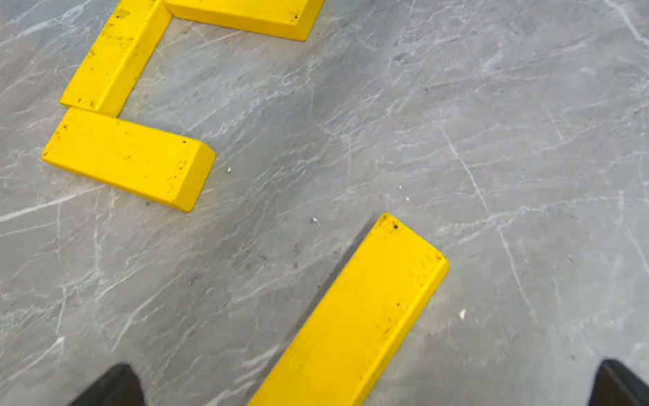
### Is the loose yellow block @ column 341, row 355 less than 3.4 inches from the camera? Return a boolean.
False

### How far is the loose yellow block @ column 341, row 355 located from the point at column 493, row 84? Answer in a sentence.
Measured point to point, the loose yellow block @ column 341, row 355 and the point at column 493, row 84 are 4.8 inches apart.

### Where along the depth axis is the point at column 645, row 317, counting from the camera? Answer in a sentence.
The camera sees the point at column 645, row 317 at a depth of 6.1 inches.

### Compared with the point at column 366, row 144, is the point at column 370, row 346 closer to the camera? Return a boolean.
True

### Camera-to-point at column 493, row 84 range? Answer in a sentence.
The distance from the camera to the point at column 493, row 84 comes out to 7.8 inches.

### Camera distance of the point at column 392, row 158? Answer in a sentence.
The camera sees the point at column 392, row 158 at a depth of 8.0 inches.

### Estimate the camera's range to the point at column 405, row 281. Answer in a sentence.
The point at column 405, row 281 has a depth from the camera of 6.8 inches.

